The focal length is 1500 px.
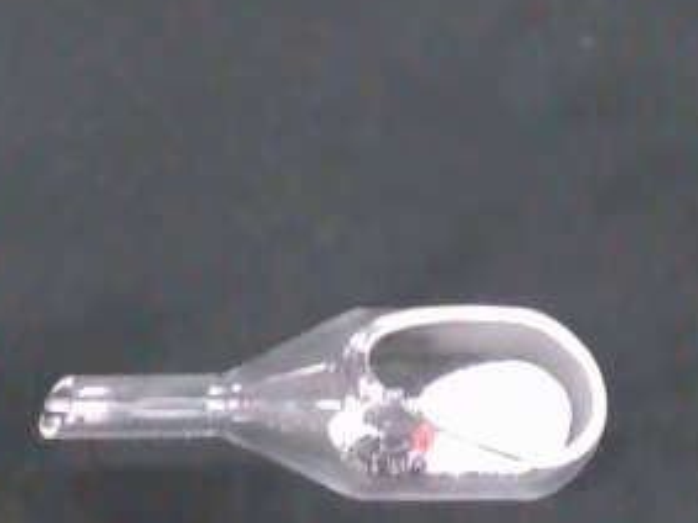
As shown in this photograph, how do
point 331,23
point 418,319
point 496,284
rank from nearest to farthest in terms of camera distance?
point 418,319, point 496,284, point 331,23

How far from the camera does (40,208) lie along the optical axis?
335mm

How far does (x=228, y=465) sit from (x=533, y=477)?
0.193ft

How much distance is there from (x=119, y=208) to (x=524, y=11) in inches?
4.27

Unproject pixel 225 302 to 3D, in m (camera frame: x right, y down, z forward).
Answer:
(-0.026, 0.009, 0.316)

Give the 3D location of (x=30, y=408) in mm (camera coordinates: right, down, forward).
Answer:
(-64, 29, 304)

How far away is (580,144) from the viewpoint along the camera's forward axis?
335mm

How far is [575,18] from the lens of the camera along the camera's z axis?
14.10 inches

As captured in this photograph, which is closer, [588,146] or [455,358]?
[455,358]

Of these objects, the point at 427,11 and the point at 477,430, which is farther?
the point at 427,11

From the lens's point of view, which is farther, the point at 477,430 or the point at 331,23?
the point at 331,23

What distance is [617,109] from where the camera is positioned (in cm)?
34.1

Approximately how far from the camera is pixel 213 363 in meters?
0.31

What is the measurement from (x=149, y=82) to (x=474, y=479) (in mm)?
130

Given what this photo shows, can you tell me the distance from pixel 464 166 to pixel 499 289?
0.03 m

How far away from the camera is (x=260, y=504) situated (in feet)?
0.95

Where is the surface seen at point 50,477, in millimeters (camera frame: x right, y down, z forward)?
(-58, 42, 295)

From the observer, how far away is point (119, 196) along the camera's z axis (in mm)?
335

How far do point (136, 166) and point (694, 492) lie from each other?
142 millimetres

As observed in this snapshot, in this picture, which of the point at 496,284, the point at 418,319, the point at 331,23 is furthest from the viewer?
the point at 331,23

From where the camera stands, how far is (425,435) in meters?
0.29

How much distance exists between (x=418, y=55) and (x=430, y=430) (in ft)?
0.35

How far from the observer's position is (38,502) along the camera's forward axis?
0.29m
